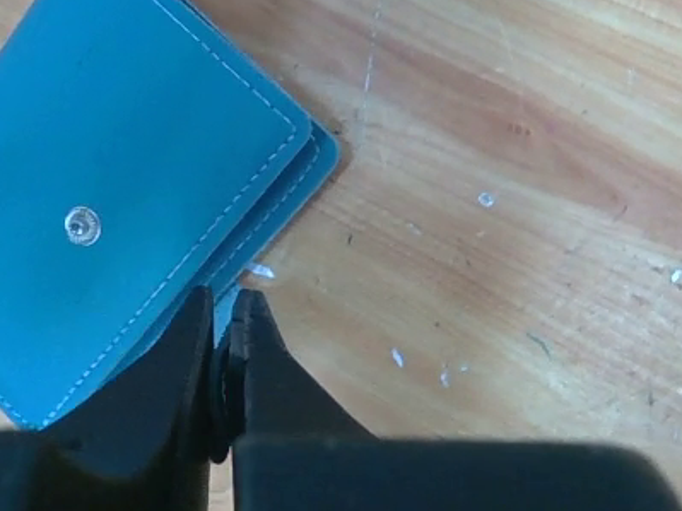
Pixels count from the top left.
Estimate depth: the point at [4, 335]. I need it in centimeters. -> 16.8
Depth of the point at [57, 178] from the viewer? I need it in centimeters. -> 15.9
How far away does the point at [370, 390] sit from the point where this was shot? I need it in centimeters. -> 17.1
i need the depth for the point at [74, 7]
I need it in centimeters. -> 15.6
